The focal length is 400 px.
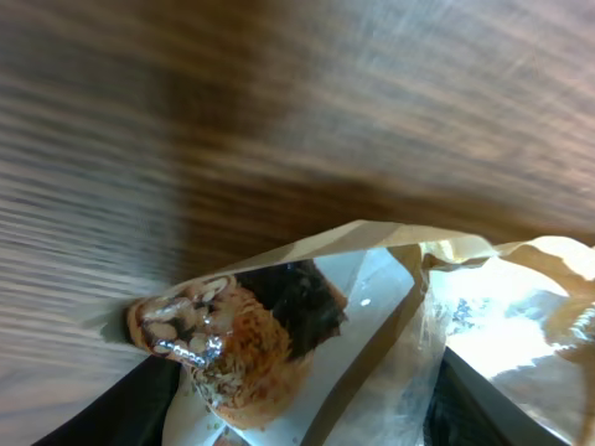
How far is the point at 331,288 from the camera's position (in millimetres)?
79

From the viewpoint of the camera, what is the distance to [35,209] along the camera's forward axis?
84 mm

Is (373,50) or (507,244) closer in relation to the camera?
(373,50)

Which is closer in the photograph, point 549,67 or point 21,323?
point 549,67

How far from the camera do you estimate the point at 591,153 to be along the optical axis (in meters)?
0.087

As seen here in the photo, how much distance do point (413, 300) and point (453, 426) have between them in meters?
0.022

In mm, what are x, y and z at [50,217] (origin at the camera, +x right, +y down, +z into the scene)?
(-53, -1, 85)

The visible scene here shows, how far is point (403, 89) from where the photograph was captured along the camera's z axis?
0.251 ft

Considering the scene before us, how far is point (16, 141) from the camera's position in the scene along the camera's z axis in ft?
0.250

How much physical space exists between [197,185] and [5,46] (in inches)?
1.57

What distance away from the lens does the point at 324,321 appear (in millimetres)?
78

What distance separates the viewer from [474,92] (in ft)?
0.255

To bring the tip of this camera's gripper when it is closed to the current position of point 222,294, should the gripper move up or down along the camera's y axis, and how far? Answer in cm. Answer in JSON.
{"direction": "up", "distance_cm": 1.9}

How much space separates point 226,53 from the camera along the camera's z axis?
0.071m

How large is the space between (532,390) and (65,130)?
0.465 ft

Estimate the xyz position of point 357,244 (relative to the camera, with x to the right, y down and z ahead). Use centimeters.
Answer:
(1.2, 0.4, 8.2)

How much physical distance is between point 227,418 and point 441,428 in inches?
1.55

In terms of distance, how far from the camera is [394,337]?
77mm

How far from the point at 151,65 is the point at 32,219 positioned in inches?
1.71

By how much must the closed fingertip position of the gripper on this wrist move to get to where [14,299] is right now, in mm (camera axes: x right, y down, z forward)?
(-67, -16, 0)

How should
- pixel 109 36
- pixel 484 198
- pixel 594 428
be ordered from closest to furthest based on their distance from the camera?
pixel 109 36 → pixel 484 198 → pixel 594 428

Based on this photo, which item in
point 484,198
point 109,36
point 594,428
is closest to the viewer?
point 109,36

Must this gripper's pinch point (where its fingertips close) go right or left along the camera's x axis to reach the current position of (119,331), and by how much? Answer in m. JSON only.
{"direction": "left", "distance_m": 0.045}

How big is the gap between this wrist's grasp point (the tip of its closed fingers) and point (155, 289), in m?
0.038

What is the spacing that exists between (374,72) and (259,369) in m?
0.060

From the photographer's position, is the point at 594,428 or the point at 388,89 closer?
the point at 388,89

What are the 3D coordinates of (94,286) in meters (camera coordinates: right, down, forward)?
(-0.048, 0.015, 0.095)
